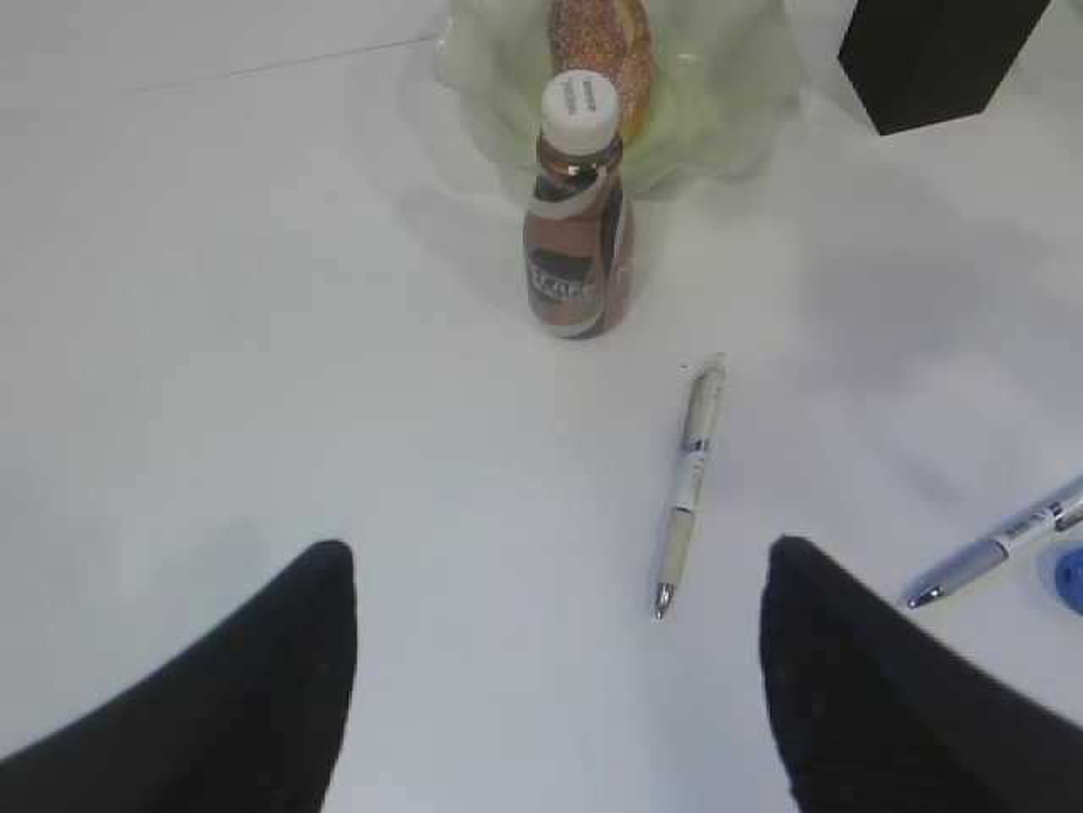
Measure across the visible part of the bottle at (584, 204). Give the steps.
Actual size ≈ 4.7 cm
Edges: (529, 200), (629, 208)
Size in pixels = sqrt((629 - 529)^2 + (208 - 200)^2) = 100 px
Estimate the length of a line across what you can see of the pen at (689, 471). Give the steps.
Actual size ≈ 14.6 cm
Edges: (660, 618), (712, 357)
Size in pixels = sqrt((712 - 660)^2 + (618 - 357)^2) = 266 px
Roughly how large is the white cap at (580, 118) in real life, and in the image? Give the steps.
Actual size ≈ 3.4 cm
Edges: (580, 70), (580, 154)
Size in pixels = 154 - 70 = 84 px
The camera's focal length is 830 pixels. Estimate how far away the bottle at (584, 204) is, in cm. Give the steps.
Distance = focal length * actual size / size in pixels = 830 * 4.7 / 100 = 39.0 cm
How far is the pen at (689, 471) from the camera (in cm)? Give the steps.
Distance = focal length * actual size / size in pixels = 830 * 14.6 / 266 = 45.6 cm
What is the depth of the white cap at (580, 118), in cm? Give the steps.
Distance = focal length * actual size / size in pixels = 830 * 3.4 / 84 = 33.6 cm
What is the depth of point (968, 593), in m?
0.407
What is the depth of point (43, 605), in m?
0.420
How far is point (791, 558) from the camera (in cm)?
10.9
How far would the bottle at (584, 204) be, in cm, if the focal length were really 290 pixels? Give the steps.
Distance = focal length * actual size / size in pixels = 290 * 4.7 / 100 = 13.6 cm
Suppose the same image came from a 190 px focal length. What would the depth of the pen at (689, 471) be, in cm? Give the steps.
Distance = focal length * actual size / size in pixels = 190 * 14.6 / 266 = 10.4 cm
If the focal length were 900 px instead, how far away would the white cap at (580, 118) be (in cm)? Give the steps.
Distance = focal length * actual size / size in pixels = 900 * 3.4 / 84 = 36.4 cm
